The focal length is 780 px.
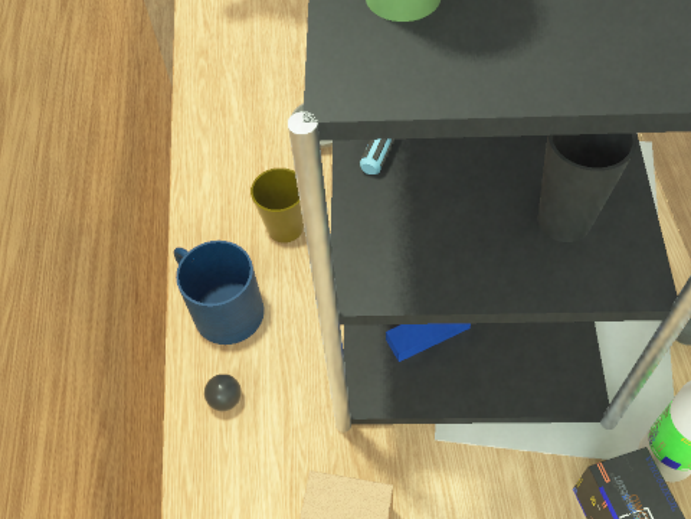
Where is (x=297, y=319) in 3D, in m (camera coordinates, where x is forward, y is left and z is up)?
(0.970, 0.060, -0.074)

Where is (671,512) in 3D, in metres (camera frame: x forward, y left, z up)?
(0.748, -0.312, -0.242)

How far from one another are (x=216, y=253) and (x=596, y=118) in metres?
0.568

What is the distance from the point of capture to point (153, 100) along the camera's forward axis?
1.347 meters

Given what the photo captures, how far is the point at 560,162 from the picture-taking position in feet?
2.008

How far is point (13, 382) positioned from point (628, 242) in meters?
0.546

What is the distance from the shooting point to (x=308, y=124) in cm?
46.7

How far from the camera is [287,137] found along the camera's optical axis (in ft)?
3.707

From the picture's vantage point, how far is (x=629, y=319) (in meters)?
0.672

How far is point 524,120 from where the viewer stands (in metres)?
0.464

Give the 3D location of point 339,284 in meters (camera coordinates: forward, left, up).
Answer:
(0.689, 0.006, -0.022)

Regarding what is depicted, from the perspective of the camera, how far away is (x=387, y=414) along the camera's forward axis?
34.54 inches

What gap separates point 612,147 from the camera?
649 millimetres

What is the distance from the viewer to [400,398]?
0.887 m

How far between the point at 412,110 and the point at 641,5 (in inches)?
6.84

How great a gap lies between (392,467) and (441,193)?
12.62 inches
